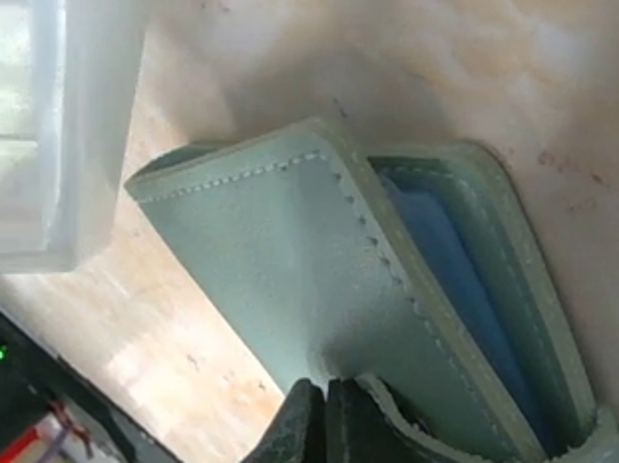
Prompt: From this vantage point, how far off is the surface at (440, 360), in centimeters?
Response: 10.9

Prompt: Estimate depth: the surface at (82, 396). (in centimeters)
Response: 51.8

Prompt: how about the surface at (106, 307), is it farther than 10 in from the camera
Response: Yes

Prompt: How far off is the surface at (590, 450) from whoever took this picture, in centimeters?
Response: 10.9

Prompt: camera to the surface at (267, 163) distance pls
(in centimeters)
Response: 11.3

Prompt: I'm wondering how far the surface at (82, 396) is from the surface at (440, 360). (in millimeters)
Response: 443

